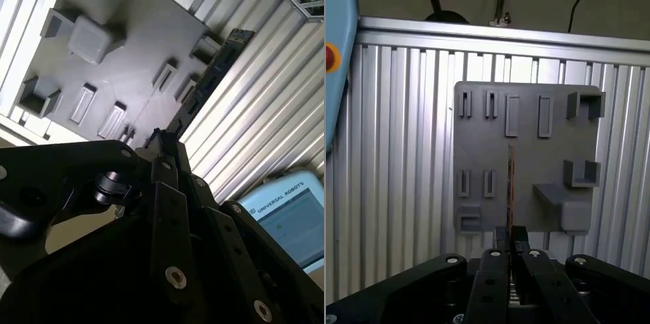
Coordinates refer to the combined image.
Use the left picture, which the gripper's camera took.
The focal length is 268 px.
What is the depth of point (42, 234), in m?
0.069
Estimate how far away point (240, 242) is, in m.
0.086
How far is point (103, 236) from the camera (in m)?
0.076
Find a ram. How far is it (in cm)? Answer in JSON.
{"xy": [204, 84], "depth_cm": 15.5}
